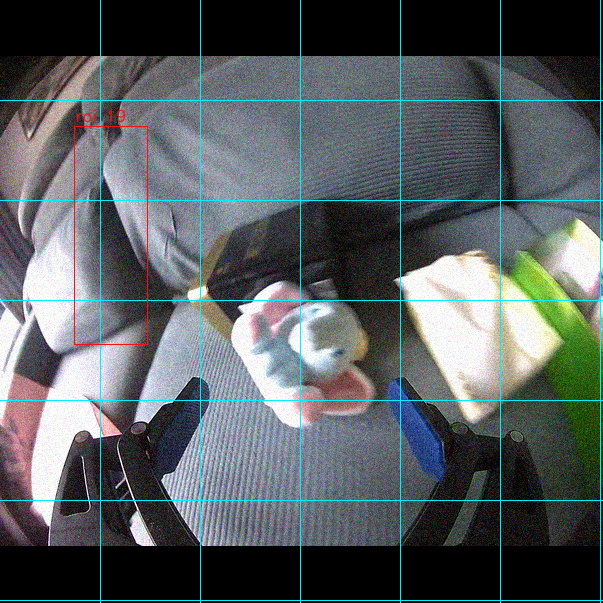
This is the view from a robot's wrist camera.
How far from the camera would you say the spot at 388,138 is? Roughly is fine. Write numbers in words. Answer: Twenty-two centimetres.
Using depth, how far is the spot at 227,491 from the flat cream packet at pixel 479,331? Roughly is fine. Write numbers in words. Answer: Twenty-five centimetres.
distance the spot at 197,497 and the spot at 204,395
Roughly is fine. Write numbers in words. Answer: Seventeen centimetres.
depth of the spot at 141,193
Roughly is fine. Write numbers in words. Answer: Twenty-eight centimetres.
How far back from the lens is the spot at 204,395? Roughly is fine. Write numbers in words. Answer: Ten centimetres.
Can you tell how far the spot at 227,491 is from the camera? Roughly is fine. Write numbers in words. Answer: Sixteen centimetres.
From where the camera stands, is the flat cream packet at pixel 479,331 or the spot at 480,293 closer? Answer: The flat cream packet at pixel 479,331.
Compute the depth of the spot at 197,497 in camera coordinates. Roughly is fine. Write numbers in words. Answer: Fifteen centimetres.
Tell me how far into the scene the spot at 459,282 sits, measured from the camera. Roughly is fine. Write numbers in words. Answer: Fifteen centimetres.
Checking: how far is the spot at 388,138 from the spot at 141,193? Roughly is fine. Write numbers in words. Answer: Thirty-seven centimetres.
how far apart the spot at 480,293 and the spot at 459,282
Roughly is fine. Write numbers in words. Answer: Two centimetres.
